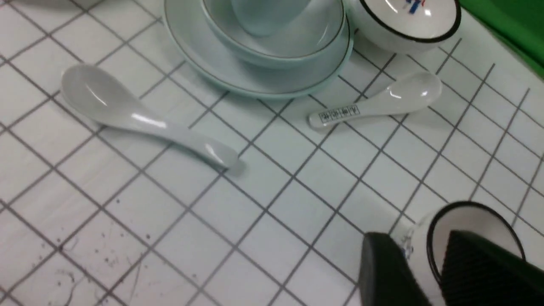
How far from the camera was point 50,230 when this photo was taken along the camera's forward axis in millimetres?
271

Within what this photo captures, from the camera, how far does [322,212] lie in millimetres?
325

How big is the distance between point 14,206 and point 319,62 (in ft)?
0.888

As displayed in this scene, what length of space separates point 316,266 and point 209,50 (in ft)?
0.682

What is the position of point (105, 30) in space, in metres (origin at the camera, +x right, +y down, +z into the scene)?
(-0.153, -0.113, 0.339)

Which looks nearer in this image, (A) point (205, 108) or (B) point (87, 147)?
(B) point (87, 147)

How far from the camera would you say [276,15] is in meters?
0.311

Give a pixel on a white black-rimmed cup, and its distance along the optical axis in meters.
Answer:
(463, 220), 0.280 meters

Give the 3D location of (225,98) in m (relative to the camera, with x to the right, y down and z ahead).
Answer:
(-0.048, -0.055, 0.342)

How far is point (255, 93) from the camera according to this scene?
0.328 metres

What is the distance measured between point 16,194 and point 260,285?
0.614ft

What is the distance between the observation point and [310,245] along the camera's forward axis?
31.3 centimetres

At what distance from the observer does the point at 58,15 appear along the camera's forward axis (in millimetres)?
335

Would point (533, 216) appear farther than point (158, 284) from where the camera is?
Yes

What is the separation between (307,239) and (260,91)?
131 millimetres

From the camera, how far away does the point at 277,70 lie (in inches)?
13.74

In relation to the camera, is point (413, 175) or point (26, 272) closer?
point (26, 272)

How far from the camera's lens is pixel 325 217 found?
32.4 cm
